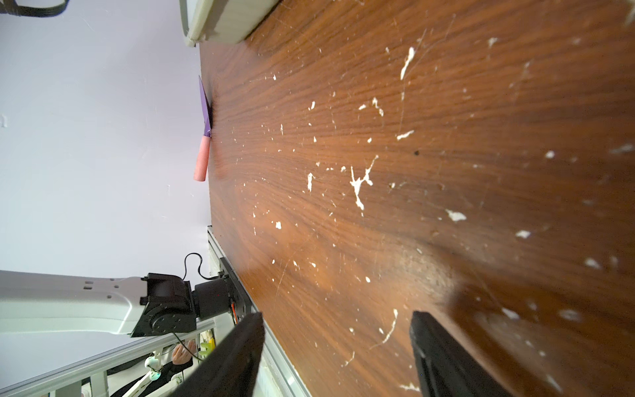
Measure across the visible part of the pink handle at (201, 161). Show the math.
Real span ≈ 10.0 cm
Edge pixels: (199, 181), (205, 136)
Span in pixels = √((205 − 199)² + (181 − 136)²) = 45 px
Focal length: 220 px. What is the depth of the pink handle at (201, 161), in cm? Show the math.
Distance from the camera = focal length × real span ÷ span in pixels = 220 × 10.0 ÷ 45 = 48.9 cm
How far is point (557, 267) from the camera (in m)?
0.071
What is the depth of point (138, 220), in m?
0.604
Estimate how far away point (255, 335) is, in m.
0.084
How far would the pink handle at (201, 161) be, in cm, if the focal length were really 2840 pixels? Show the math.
Distance from the camera = focal length × real span ÷ span in pixels = 2840 × 10.0 ÷ 45 = 631.1 cm
